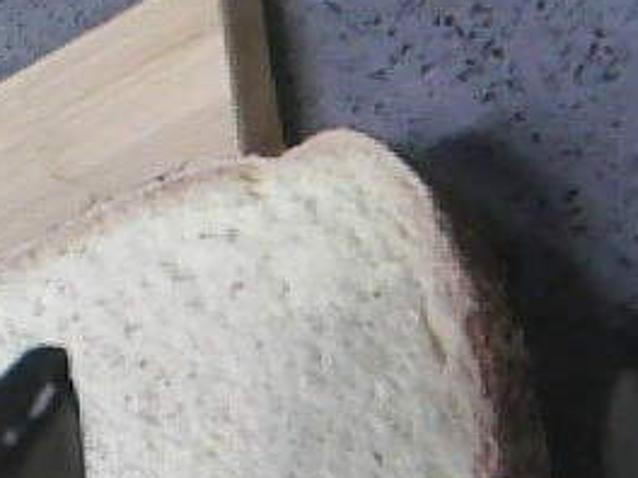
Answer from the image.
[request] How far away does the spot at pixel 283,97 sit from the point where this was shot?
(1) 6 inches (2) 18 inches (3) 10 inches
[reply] 3
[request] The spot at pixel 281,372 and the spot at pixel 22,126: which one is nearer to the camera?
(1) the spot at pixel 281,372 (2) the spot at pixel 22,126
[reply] 1
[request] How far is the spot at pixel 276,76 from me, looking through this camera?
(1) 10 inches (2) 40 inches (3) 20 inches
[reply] 1
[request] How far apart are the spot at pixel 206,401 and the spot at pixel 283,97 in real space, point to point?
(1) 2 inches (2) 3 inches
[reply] 2
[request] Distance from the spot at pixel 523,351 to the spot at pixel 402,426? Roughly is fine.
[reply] 1 inch
